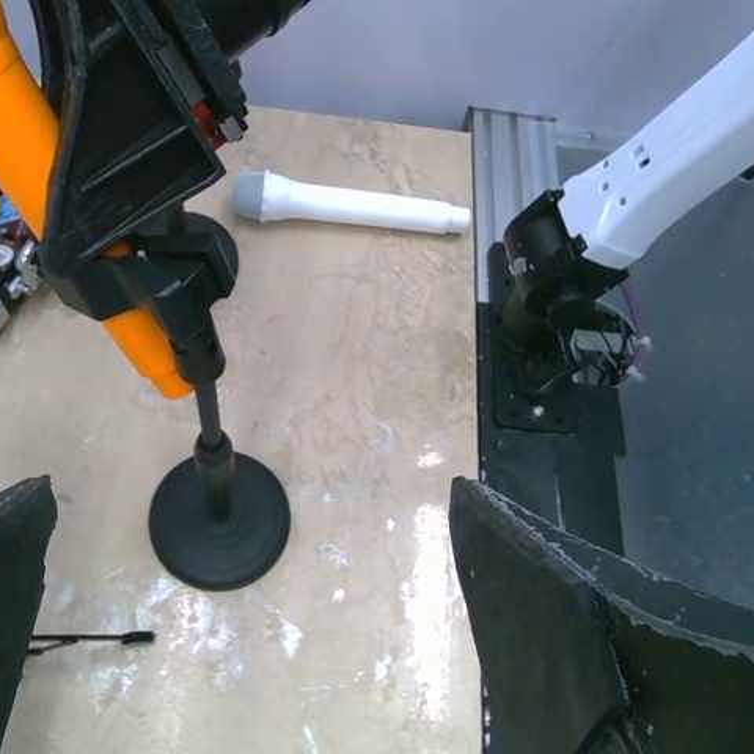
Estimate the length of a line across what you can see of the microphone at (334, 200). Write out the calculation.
True size ≈ 23.4 cm
Edges: (231, 194), (468, 210)
Size in the image = √((468 - 231)² + (210 - 194)²) = 238 px
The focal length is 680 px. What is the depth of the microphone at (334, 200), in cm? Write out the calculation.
Depth = focal length · true size / size in the image = 680 · 23.4 / 238 = 66.9 cm
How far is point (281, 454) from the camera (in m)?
0.562
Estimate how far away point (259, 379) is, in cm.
59.4
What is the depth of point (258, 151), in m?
0.724
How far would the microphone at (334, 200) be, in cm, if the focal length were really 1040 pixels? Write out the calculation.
Depth = focal length · true size / size in the image = 1040 · 23.4 / 238 = 102.3 cm
